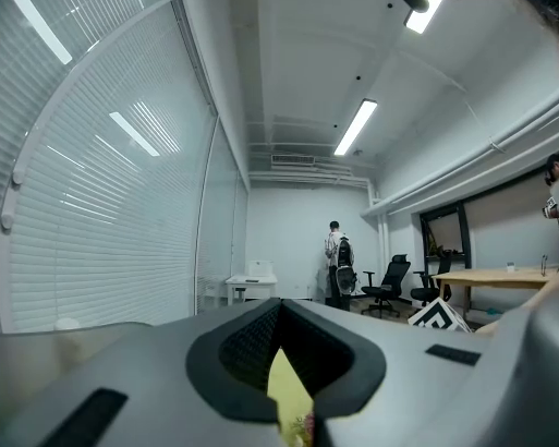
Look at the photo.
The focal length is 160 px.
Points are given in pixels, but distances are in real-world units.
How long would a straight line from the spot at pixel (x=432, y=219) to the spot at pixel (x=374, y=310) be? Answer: ~2.12m
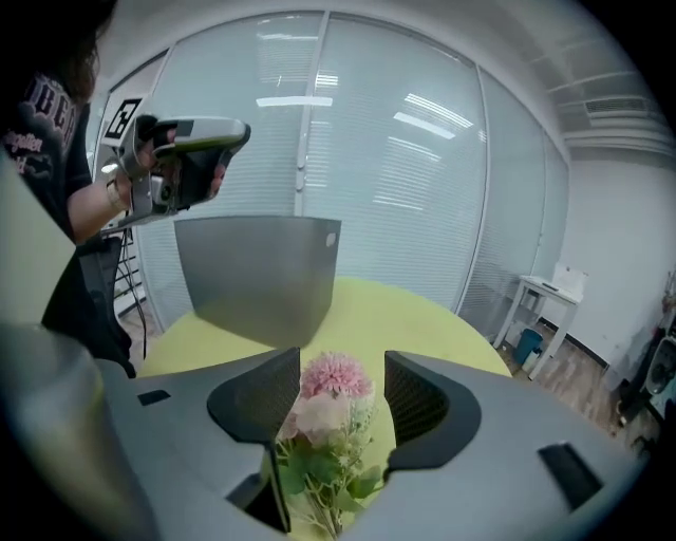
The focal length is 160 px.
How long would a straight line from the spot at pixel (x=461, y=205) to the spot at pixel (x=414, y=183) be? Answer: ~0.34m
